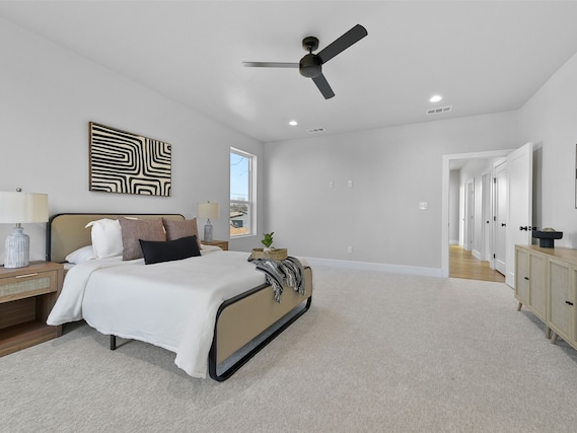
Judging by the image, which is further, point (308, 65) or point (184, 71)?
point (184, 71)

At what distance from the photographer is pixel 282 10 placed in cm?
215

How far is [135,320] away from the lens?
192 cm

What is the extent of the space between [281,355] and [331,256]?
143 inches

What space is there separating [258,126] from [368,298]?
357 centimetres

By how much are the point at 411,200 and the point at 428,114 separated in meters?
1.45

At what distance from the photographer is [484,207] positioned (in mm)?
6110

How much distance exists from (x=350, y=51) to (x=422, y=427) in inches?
119

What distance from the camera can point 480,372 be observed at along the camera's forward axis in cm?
178

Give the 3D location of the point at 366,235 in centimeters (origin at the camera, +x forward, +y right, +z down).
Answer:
(517, 152, 37)

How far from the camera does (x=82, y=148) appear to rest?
9.67 feet

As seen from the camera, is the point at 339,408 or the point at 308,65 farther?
the point at 308,65

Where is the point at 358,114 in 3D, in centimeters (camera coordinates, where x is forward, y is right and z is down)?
(437, 115, -167)

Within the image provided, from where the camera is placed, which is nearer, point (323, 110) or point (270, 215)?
point (323, 110)

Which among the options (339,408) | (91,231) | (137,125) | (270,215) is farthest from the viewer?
(270,215)

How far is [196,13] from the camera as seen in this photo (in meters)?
2.23

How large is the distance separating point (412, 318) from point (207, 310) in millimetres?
2112

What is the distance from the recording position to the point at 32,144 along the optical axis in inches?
101

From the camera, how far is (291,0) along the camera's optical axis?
2045 millimetres

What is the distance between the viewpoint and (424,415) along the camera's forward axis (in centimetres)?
141

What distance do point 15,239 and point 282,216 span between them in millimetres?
4327

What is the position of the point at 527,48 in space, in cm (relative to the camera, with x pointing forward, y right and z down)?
(254, 232, -163)

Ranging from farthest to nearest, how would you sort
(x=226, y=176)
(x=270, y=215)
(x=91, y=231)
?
(x=270, y=215) → (x=226, y=176) → (x=91, y=231)
